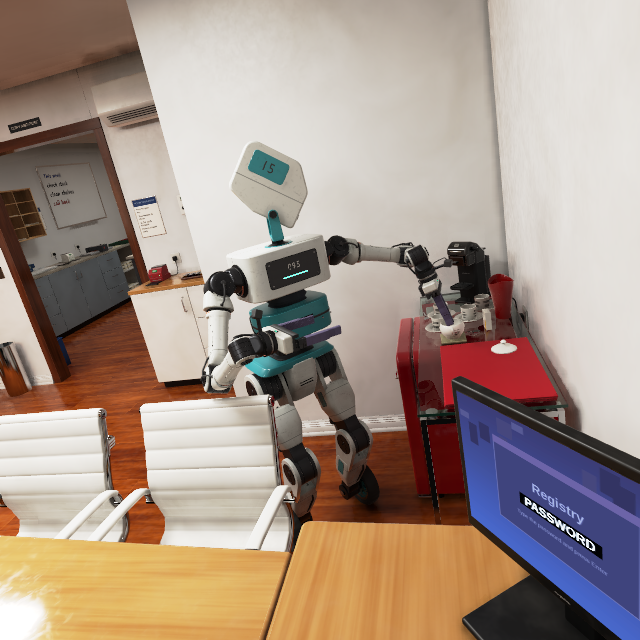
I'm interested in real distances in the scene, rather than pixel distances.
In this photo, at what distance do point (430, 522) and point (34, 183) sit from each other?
7050 mm

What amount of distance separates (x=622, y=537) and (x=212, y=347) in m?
1.21

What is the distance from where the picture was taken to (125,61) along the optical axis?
139.91 inches

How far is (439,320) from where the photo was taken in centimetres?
193.8

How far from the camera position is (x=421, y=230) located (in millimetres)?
2378

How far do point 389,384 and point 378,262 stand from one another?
0.69m

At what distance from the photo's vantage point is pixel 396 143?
2266 mm

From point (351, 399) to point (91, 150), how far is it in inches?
308.75

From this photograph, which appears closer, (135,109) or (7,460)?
(7,460)

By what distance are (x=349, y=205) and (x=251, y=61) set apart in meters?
0.80

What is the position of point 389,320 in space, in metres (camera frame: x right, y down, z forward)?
(0.365, 0.003, 2.569)

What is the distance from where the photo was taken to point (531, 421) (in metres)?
0.64

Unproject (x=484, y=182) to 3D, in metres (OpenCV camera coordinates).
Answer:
(0.757, -0.633, 2.249)

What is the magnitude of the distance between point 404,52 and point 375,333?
133.0 centimetres

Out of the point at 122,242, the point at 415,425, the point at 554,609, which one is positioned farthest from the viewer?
the point at 122,242

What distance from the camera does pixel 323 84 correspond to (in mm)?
2241

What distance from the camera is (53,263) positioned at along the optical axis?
696.0 centimetres

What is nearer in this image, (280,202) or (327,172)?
(280,202)

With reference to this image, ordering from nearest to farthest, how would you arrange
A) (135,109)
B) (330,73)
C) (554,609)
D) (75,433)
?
(554,609)
(75,433)
(330,73)
(135,109)

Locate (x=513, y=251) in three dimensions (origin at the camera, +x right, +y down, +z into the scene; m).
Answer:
(0.845, -0.299, 2.136)

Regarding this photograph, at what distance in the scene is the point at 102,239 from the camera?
8042 mm

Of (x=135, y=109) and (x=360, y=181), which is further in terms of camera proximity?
(x=135, y=109)

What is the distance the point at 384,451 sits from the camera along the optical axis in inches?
102.37
